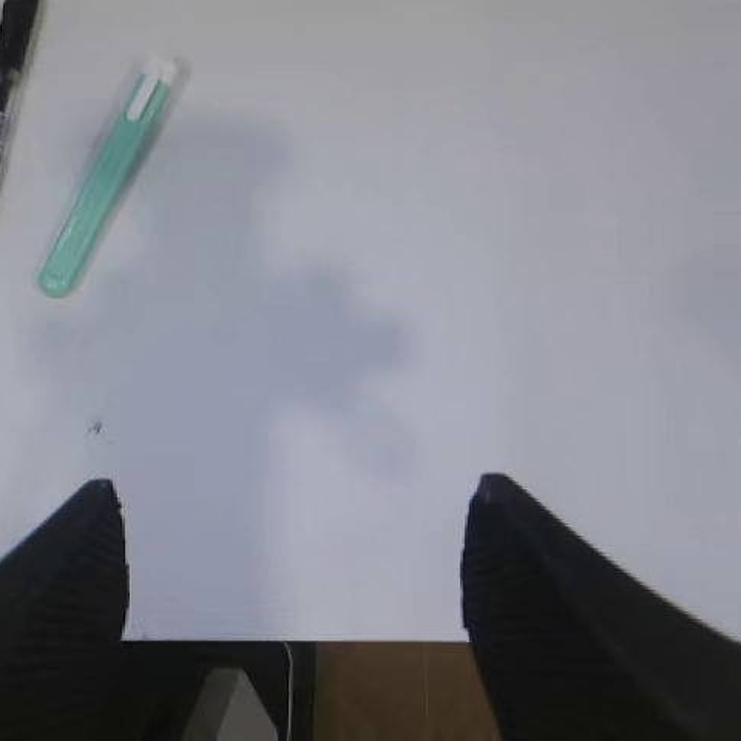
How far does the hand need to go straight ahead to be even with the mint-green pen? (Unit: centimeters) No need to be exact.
26cm

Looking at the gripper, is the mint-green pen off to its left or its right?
Left

